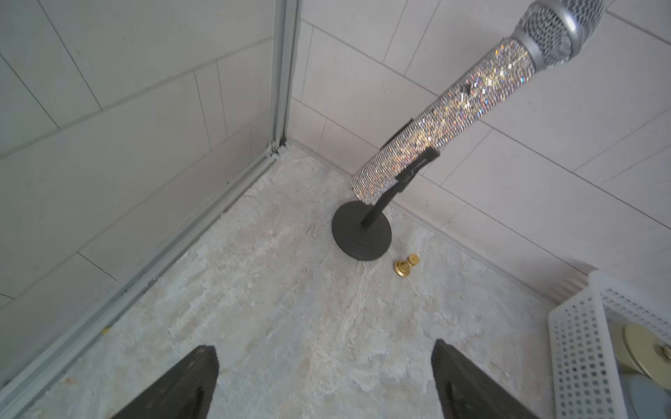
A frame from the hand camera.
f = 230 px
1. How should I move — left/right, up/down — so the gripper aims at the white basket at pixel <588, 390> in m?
0.345 meters to the right, 0.241 meters down
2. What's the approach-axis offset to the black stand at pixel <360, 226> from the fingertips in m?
about 0.296 meters
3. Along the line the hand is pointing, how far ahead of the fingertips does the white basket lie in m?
about 0.117 meters
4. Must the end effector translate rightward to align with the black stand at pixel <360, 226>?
yes
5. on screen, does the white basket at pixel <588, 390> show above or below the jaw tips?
below
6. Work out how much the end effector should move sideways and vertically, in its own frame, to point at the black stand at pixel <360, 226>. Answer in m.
0.057 meters to the right, 0.109 meters down
